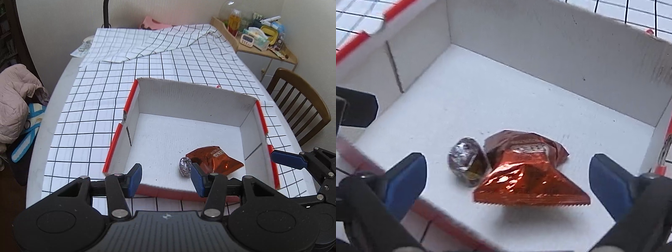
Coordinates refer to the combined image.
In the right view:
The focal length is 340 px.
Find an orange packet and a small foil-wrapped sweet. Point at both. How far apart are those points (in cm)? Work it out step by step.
Orange packet: pixel (525, 170), depth ≈ 24.8 cm
Small foil-wrapped sweet: pixel (467, 158), depth ≈ 29.2 cm
Offset in the image plane ≈ 5.0 cm
Depth offset = 29.2 - 24.8 = 4.4 cm
Total distance = √(offset in the image plane² + depth offset²) = √(5.0² + 4.4²) = 6.7 cm
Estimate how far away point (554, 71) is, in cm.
37.8
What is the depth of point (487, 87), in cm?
39.1
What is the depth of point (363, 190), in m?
0.084
